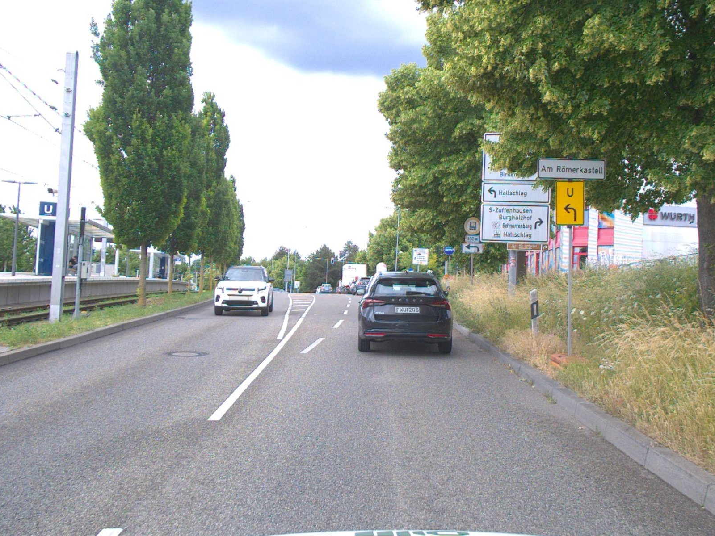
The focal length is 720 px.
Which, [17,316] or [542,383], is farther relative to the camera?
[17,316]

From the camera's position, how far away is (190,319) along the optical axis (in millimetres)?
21756

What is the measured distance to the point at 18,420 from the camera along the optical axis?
7.20 meters

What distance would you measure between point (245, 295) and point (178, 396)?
50.6 ft

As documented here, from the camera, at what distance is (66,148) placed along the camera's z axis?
845 inches

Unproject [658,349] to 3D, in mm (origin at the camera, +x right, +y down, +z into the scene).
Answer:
(2695, 693, 6401)

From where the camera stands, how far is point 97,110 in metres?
24.8

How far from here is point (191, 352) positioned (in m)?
13.0

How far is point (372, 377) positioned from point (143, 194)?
16.8 m

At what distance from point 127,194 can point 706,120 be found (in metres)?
19.5

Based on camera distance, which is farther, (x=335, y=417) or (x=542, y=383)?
(x=542, y=383)

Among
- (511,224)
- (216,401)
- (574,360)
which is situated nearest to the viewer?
(216,401)

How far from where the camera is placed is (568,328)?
12.6 metres

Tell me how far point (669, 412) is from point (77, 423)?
5.50 metres

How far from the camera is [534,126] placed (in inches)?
487

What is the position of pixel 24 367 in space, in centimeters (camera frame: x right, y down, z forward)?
(-484, 139, 1062)

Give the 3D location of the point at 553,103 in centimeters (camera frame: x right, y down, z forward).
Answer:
(273, -219, 999)

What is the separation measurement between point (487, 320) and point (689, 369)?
36.5 ft

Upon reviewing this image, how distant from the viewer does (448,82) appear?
1011 cm

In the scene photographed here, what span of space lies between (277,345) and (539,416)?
7486 mm

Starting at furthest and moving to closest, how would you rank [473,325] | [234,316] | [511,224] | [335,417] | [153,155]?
[153,155], [234,316], [511,224], [473,325], [335,417]

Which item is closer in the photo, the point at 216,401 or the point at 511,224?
the point at 216,401

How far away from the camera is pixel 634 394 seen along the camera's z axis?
6853 mm
